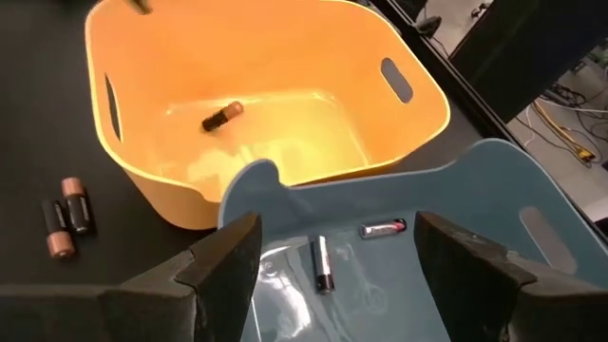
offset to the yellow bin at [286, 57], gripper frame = 35 mm left; 55 mm up; 294 mm forward.
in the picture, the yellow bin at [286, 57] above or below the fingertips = Above.
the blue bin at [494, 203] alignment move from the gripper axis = 171 mm right; 77 mm down.
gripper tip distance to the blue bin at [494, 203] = 254 mm.
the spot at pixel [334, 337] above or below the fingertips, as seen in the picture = Below.
